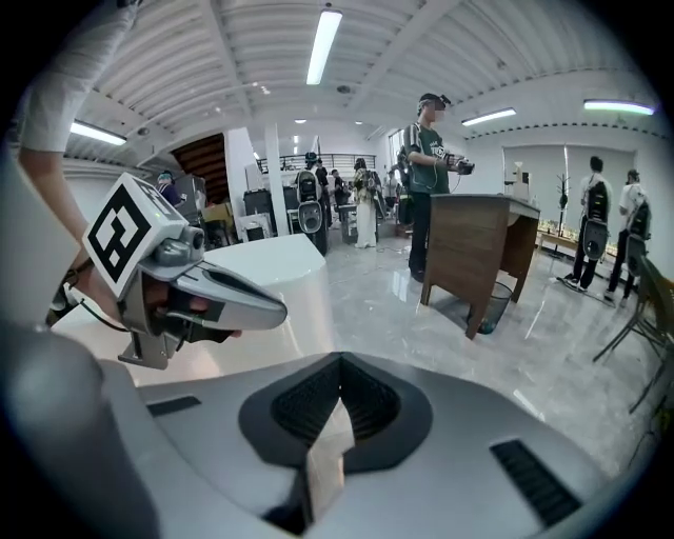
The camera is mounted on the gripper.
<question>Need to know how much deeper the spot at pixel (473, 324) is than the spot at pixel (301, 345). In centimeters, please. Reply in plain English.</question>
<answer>I'd say 38.1 cm.</answer>
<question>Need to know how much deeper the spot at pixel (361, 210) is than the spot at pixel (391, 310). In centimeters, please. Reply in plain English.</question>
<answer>I'd say 143.7 cm.</answer>
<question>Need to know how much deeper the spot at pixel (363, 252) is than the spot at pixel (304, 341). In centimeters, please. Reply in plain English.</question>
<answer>I'd say 225.3 cm.</answer>
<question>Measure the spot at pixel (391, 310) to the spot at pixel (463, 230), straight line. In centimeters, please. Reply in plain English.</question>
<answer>Around 69.1 cm, point to point.</answer>
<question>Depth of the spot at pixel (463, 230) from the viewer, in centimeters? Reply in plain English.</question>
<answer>Maybe 69.7 cm.</answer>
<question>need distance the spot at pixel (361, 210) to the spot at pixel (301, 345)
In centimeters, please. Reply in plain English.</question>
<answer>About 253.9 cm.</answer>
